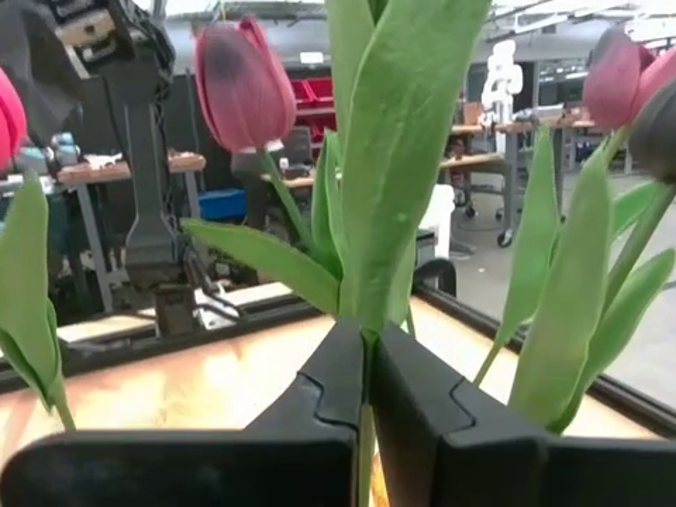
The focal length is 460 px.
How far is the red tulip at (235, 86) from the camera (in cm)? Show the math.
True size ~ 3.2 cm
Edges: (200, 98), (283, 70)
Apparent size = sqrt((283 - 200)**2 + (98 - 70)**2) = 88 px
Distance = focal length * true size / apparent size = 460 * 3.2 / 88 = 16.7 cm
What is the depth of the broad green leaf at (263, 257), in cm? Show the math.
True size ~ 1.3 cm
Edges: (257, 270), (275, 238)
Apparent size = sqrt((275 - 257)**2 + (270 - 238)**2) = 37 px
Distance = focal length * true size / apparent size = 460 * 1.3 / 37 = 16.2 cm
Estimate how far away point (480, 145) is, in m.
3.800
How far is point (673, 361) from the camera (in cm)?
197.4
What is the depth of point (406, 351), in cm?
8.4
